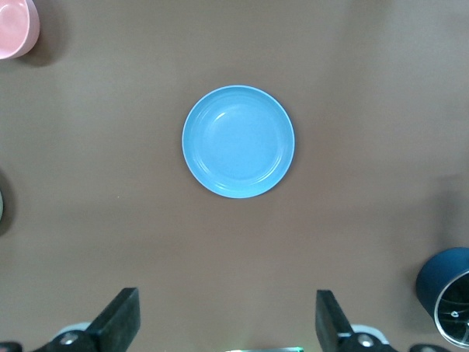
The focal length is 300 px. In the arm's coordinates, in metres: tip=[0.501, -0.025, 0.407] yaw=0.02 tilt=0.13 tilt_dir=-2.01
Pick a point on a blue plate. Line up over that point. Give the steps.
Blue plate: at (238, 141)
Going straight down, the gripper lands at: (254, 168)
Offset right in the picture ≈ -0.029 m
Offset up in the picture ≈ 0.051 m
Picture right, in the arm's axes = (cos(yaw), sin(yaw)) = (cos(0.02), sin(0.02)) = (1.000, 0.020)
Picture up, in the arm's axes = (-sin(yaw), cos(yaw)) = (-0.020, 1.000)
Move = offset right × picture right + offset up × picture up = -0.029 × (1.000, 0.020) + 0.051 × (-0.020, 1.000) = (-0.030, 0.050) m
Goal = tip + move = (0.501, -0.025) + (-0.030, 0.050) = (0.471, 0.025) m
Distance to move = √((-0.030)² + 0.050²) = 0.058 m
Lined up before moving (within 0.02 m)? 0.058 ≥ 0.02, so no
